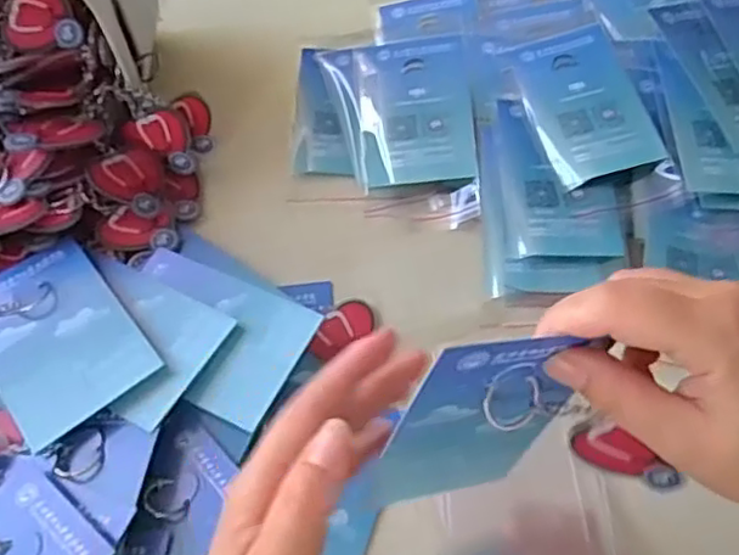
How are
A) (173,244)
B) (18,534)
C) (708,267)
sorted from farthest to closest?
(173,244) → (708,267) → (18,534)

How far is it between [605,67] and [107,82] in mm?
362

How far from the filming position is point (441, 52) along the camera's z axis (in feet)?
1.91

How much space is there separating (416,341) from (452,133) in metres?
0.17

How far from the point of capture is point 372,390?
12.52 inches

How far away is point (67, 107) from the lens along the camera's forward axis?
53.4 cm

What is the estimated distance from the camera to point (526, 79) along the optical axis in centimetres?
54.9

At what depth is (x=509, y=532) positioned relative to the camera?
412 mm

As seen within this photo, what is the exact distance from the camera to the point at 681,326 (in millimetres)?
239

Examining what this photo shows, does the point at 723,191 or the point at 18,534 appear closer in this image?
the point at 18,534

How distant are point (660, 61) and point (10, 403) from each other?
490 mm

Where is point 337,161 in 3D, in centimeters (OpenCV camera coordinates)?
(-2.2, -8.9, 56.5)

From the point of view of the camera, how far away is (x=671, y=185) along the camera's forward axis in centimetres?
49.4

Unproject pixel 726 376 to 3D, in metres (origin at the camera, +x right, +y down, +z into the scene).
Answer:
(0.121, 0.034, 0.236)

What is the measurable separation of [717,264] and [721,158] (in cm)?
7.5

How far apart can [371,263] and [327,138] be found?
12.0 centimetres

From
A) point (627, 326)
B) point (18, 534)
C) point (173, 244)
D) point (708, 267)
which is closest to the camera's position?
point (627, 326)

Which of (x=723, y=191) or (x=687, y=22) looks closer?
(x=723, y=191)

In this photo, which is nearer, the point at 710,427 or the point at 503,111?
the point at 710,427

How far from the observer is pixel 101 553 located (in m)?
0.40

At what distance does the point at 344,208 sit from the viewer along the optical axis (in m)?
0.54

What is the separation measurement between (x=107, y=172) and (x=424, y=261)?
22.4 cm

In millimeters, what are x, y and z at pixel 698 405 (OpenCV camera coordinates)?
(119, 46, 253)
